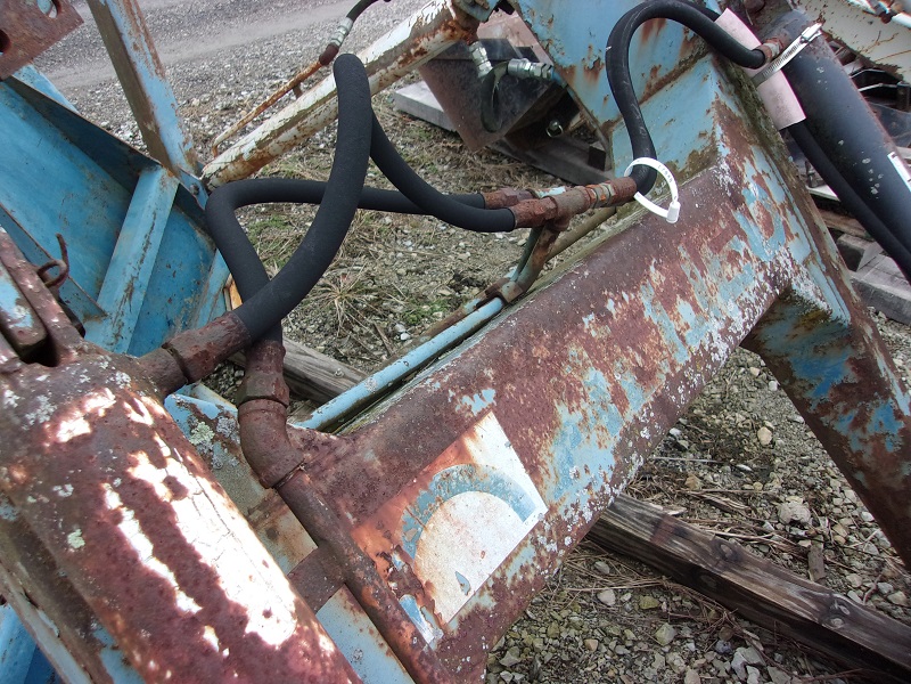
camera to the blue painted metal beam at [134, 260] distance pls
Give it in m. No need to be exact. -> About 1.27 m from the camera.
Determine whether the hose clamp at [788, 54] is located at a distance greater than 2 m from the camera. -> No
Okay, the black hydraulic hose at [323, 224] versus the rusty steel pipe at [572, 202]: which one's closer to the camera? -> The black hydraulic hose is closer.
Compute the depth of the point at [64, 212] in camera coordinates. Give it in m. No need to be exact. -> Estimated at 1.27 m.
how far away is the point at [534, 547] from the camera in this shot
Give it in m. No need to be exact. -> About 0.82 m from the camera.
